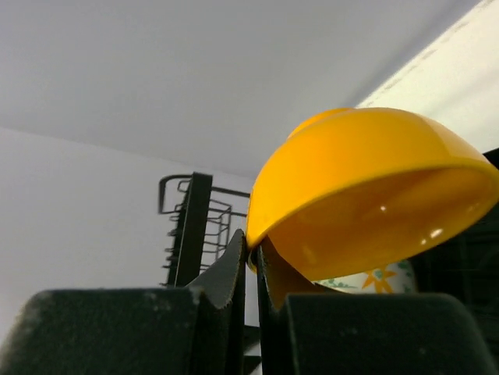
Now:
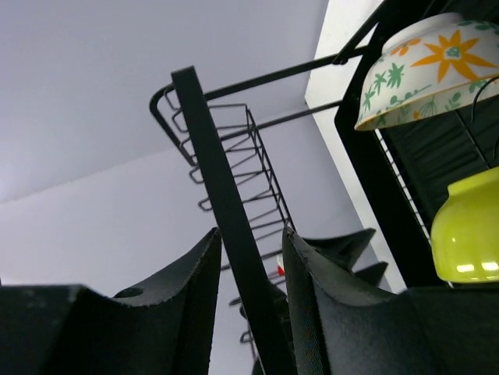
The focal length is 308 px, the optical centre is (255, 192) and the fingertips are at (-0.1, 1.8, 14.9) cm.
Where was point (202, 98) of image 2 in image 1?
[208, 197]
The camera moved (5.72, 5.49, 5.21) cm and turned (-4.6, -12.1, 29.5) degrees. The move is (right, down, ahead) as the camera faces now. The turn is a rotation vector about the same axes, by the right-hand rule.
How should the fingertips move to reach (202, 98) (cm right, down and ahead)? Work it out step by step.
Match in image 1: (208, 197)
Lens distortion: small
With the camera's turn undone = (208, 197) rotated by (4.6, 12.1, -29.5) degrees = (273, 179)
Shift in y = 179 − 98 = 81 px
Pixels from centre = 179 − 192 = -13 px
Depth = (focal length × move down − pixels from centre × move ahead) / shift = (308 × 5.49 − (-13) × 5.21) / 81 = (1690.92 − (-67.73)) / 81 = 1758.65 / 81 = 21.7 cm
Right of the camera = (x − centre x) × depth / focal length = (202 − 255) × 21.7 / 308 = -3.7 cm
Down from the camera = (y − centre y) × depth / focal length = (98 − 192) × 21.7 / 308 = -6.6 cm
From the fingertips = (right, down, depth) − fingertips = (-3.7, -6.6, 21.7) − (-0.1, 1.8, 14.9) = (-3.6, -8.4, 6.8) cm
Between the fingers? no
